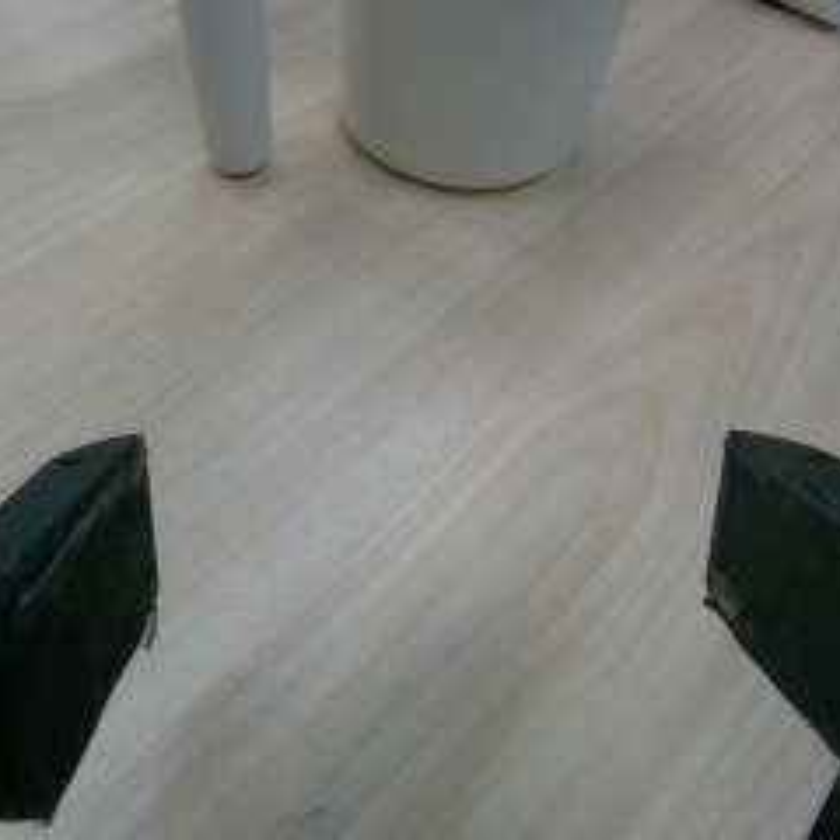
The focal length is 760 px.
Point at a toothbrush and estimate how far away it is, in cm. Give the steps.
Position in the image: (229, 89)
Edges: (198, 90), (268, 84)
Apparent size = sqrt((268 - 198)^2 + (90 - 84)^2) = 70 px
True size ≈ 1.7 cm
Distance = focal length * true size / apparent size = 760 * 1.7 / 70 = 18.5 cm
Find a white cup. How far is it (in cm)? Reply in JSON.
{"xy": [481, 89], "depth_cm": 17.9}
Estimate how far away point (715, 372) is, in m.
0.174
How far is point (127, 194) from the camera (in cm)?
19.6
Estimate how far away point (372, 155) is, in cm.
20.7
